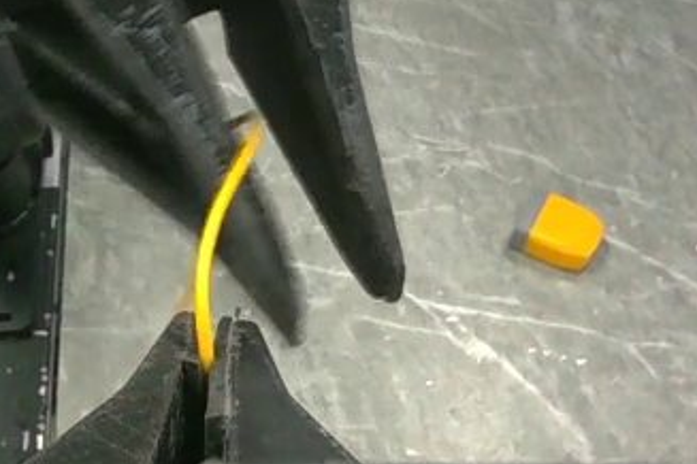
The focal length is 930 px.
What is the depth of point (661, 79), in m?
0.719
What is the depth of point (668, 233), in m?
0.634
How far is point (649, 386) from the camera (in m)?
0.566
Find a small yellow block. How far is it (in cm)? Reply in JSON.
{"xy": [555, 235], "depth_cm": 60.4}
